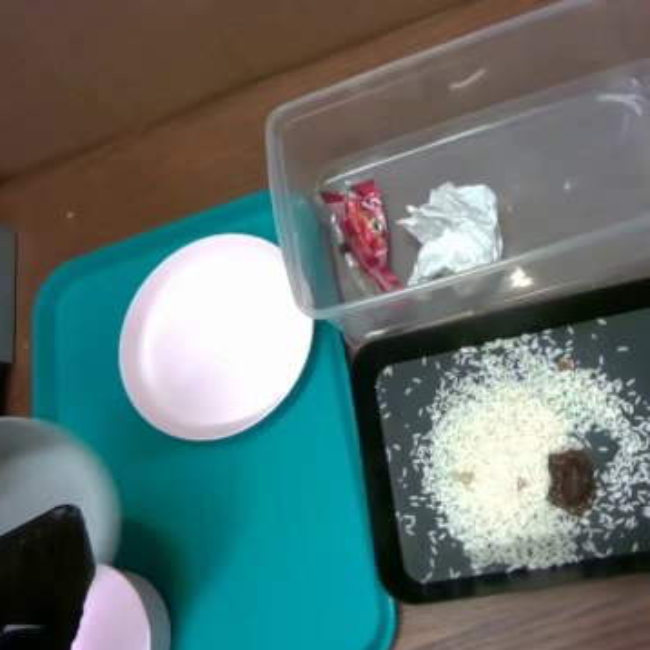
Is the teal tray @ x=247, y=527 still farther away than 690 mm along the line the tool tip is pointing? No.
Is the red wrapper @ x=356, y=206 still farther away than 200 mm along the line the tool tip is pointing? Yes.
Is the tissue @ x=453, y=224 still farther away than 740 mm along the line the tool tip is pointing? No.
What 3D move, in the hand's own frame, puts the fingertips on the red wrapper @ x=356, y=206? It's 14 mm to the left, 48 mm down and 435 mm forward.
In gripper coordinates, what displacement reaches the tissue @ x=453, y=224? In the gripper's own frame, the offset from the fingertips to the tissue @ x=453, y=224 is 61 mm to the right, 45 mm down and 366 mm forward.
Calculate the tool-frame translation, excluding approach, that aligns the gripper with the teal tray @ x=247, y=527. To line the gripper up with the teal tray @ x=247, y=527 in its own frame, it should move 99 mm to the left and 272 mm down.
